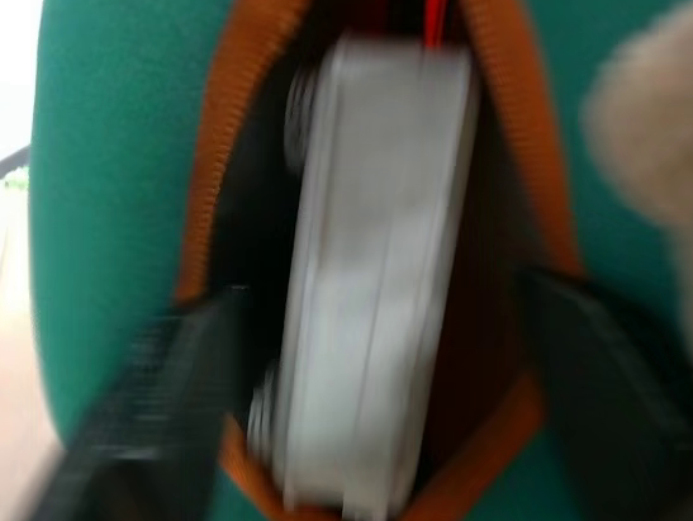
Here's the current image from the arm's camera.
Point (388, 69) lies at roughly 8 centimeters from the camera.
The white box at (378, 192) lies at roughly 8 centimeters from the camera.
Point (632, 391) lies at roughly 6 centimeters from the camera.
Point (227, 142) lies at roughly 9 centimeters from the camera.
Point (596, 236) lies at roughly 8 centimeters from the camera.
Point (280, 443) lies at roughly 10 centimeters from the camera.
